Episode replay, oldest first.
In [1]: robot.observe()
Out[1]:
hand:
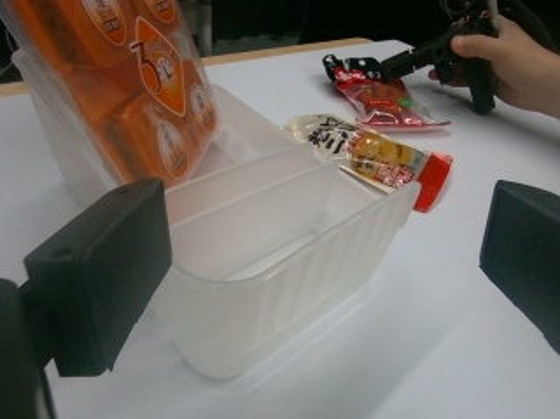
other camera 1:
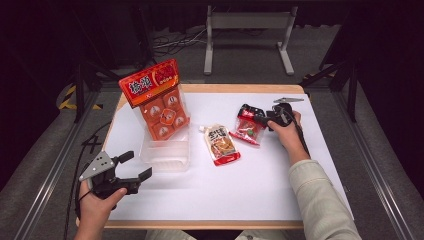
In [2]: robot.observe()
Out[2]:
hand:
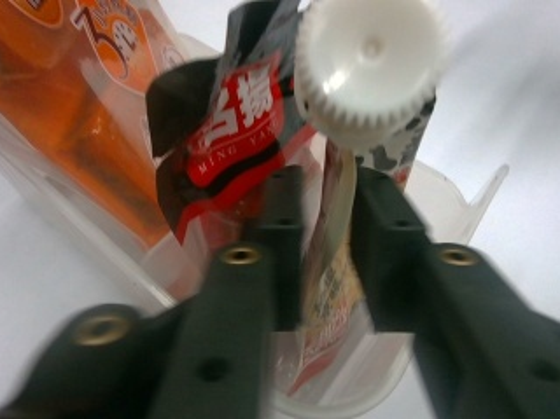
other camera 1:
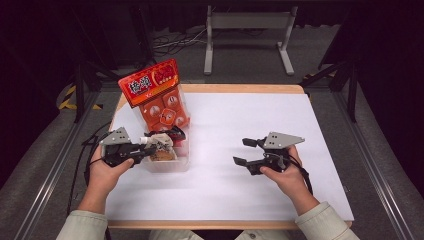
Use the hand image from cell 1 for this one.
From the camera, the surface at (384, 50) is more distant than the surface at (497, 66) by 222 millimetres.
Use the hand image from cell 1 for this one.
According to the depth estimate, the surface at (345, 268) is 186 millimetres from the camera.
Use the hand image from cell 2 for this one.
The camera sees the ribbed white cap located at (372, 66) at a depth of 75 millimetres.
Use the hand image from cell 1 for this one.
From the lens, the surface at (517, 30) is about 415 millimetres away.
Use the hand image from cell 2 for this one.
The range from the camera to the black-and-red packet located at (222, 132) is 114 millimetres.
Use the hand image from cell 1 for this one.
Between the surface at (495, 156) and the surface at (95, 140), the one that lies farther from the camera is the surface at (495, 156).
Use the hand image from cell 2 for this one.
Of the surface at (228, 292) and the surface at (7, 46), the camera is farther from the surface at (7, 46).
